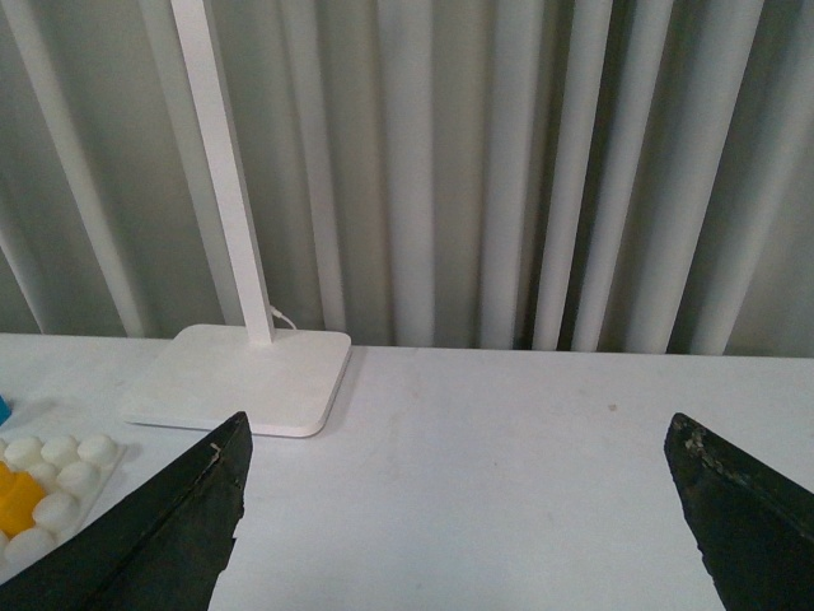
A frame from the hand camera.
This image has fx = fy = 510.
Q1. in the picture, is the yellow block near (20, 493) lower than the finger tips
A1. Yes.

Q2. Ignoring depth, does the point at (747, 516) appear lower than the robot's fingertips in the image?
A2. Yes.

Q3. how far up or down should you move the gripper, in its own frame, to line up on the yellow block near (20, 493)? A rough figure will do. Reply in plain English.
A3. In the gripper frame, the vertical correction needed to align with the yellow block near (20, 493) is 0.23 meters down.

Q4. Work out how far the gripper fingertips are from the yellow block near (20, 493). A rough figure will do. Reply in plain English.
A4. The gap from the gripper tips to the yellow block near (20, 493) is around 0.41 meters.

